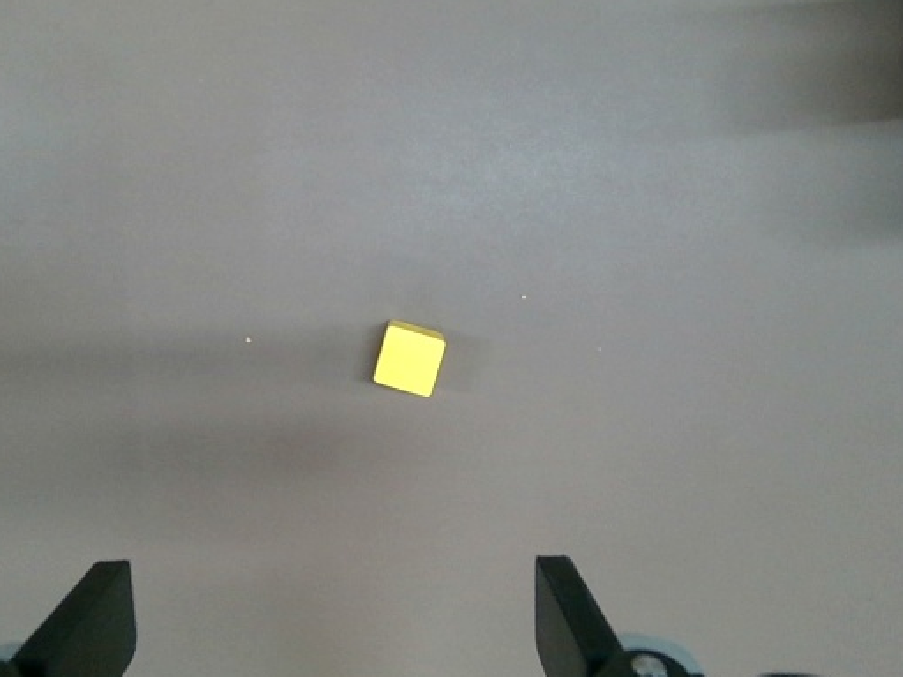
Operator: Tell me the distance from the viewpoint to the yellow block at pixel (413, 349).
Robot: Roughly 55.7 centimetres.
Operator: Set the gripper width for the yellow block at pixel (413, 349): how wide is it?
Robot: The yellow block at pixel (413, 349): about 4.7 centimetres.
